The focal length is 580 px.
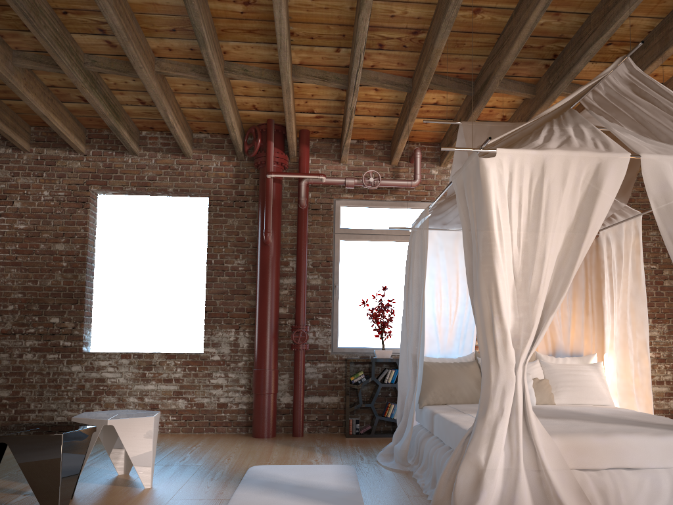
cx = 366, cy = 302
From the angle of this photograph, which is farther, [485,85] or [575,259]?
[485,85]

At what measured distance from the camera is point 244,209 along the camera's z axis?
21.6 ft

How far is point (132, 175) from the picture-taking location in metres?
6.50

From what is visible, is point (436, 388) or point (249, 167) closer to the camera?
point (436, 388)

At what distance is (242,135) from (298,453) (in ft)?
11.3

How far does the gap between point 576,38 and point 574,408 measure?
9.73 ft

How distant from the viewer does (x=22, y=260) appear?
6.33 meters

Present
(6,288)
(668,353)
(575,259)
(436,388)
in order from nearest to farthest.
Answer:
(575,259)
(436,388)
(6,288)
(668,353)

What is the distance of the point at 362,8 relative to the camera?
3.89 metres

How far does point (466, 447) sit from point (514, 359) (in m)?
0.59

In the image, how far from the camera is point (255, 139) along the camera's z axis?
6.30 m

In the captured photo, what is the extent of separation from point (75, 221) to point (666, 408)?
23.4 ft

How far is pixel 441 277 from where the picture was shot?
17.8 feet

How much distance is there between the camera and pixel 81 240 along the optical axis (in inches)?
252

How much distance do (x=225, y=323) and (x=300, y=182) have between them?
1.77m

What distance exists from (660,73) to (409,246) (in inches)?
108

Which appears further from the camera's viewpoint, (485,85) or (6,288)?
(6,288)

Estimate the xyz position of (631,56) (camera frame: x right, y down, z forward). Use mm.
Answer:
(2226, -2065, 4873)

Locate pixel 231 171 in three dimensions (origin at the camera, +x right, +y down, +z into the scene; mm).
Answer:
(-1529, -1495, 6600)

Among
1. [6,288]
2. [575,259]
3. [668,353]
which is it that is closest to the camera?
[575,259]

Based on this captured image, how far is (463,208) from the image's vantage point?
362 cm

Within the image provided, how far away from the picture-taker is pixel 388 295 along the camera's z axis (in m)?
6.76

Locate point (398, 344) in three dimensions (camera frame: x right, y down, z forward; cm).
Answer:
(39, 49, 673)
